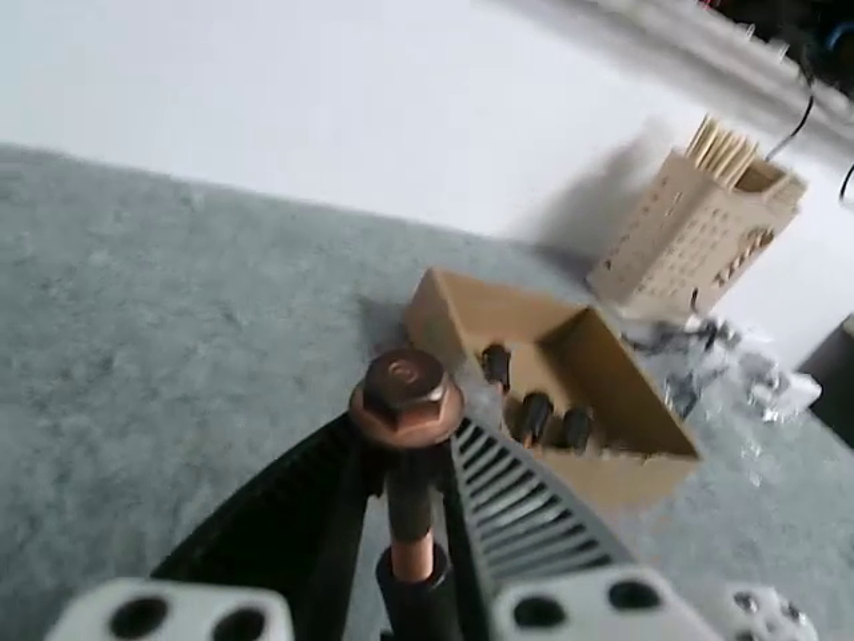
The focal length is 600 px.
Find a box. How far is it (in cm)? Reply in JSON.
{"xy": [565, 347], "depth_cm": 46.8}
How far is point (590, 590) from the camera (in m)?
0.07
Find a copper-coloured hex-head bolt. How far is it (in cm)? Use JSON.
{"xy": [407, 401], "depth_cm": 11.4}
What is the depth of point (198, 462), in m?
0.26
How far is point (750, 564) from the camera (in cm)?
36.4
